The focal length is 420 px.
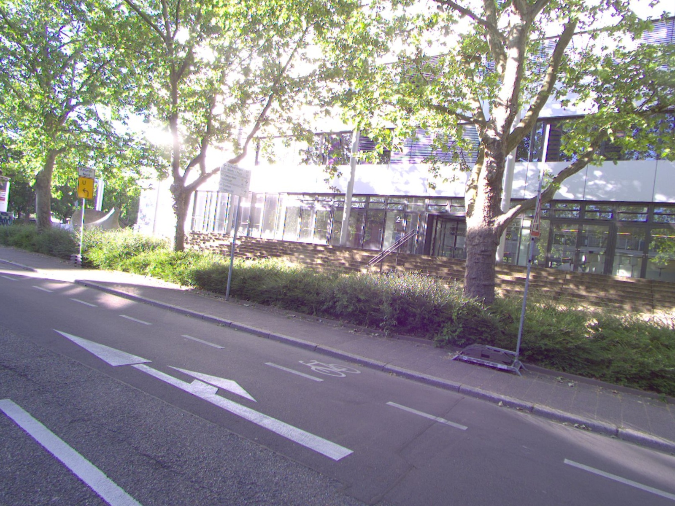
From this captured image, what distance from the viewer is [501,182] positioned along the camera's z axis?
338 inches

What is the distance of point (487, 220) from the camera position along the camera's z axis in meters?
8.54

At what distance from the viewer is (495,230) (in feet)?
27.8

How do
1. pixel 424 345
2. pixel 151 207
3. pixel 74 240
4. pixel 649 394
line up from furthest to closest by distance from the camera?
1. pixel 151 207
2. pixel 74 240
3. pixel 424 345
4. pixel 649 394

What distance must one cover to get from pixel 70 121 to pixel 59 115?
0.80 metres

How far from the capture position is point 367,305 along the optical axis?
30.7 feet

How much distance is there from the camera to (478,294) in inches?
334

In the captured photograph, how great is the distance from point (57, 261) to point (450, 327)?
16.2 m

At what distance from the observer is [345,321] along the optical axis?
9.66 m

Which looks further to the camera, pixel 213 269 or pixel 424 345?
pixel 213 269

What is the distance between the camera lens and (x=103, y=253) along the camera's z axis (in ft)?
49.4

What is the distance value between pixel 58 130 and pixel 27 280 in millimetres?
10502

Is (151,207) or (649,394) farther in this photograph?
(151,207)

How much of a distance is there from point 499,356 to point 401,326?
2.50m

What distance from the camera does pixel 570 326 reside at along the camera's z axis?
7.91 metres

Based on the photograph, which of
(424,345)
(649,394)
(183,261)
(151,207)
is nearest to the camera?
(649,394)

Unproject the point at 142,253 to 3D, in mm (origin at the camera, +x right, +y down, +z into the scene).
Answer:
(-6801, 15, 14814)

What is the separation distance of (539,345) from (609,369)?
1.11 m

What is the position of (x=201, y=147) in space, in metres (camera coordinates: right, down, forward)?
(-5.09, -3.81, 15.98)

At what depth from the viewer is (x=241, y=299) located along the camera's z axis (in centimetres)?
1147

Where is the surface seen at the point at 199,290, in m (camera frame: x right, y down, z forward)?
(-4.09, 1.07, 12.48)

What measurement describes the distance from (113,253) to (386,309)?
11.0 m

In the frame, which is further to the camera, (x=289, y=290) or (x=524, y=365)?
(x=289, y=290)
